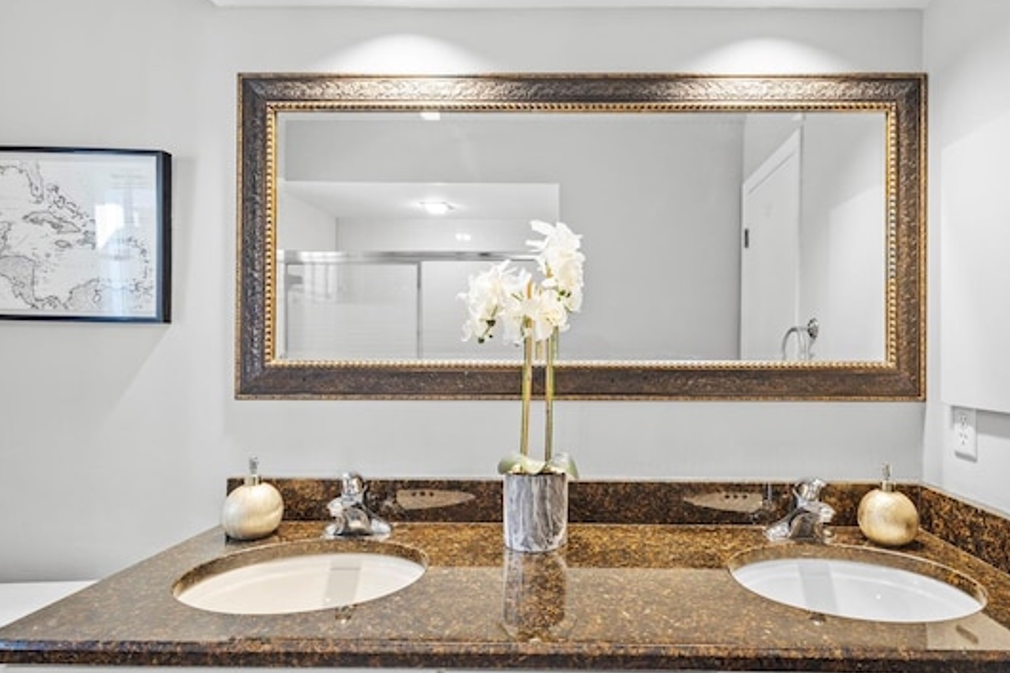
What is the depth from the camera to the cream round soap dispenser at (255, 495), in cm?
149.8
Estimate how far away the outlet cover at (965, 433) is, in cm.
153.0
